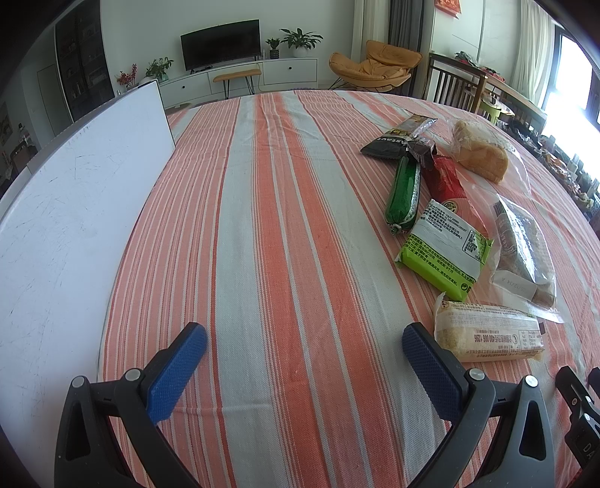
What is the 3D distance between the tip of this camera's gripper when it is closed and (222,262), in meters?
0.059

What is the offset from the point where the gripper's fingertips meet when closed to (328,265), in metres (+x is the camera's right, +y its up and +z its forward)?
(0.015, 0.030, 0.005)

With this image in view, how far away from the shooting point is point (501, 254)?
12.0 cm

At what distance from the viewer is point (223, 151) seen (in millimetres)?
221

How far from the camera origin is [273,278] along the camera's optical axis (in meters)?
0.130

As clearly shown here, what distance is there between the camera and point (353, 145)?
226 mm

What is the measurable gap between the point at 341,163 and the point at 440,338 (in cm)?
17.0

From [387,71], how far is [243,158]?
1.899 metres

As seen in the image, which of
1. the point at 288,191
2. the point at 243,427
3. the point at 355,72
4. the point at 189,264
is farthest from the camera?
the point at 355,72

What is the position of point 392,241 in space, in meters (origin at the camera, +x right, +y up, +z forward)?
(0.060, 0.012, 0.147)

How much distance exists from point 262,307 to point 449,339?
0.099 m

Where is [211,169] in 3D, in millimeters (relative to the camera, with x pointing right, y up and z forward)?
(-89, 86, 200)

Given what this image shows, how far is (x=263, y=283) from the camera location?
0.128 metres

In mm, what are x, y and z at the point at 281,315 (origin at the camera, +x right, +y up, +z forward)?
(-11, -30, 117)

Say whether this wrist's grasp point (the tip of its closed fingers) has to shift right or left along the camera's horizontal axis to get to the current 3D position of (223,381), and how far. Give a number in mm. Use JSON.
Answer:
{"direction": "left", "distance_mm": 38}

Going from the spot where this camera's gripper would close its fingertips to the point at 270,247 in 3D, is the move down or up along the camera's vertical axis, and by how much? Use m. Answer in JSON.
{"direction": "up", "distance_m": 0.042}

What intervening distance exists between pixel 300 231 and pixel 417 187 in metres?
0.094

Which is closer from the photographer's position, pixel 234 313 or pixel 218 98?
pixel 234 313

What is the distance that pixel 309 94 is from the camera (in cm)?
36.6

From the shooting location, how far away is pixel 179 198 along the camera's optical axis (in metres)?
0.176

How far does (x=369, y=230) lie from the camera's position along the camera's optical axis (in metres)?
0.152

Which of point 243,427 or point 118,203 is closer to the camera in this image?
point 243,427

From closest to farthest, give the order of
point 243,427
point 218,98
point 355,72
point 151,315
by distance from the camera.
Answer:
point 243,427 < point 151,315 < point 355,72 < point 218,98

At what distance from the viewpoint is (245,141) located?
0.765 feet

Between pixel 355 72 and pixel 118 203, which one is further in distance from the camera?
pixel 355 72

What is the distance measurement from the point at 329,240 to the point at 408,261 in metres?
0.052
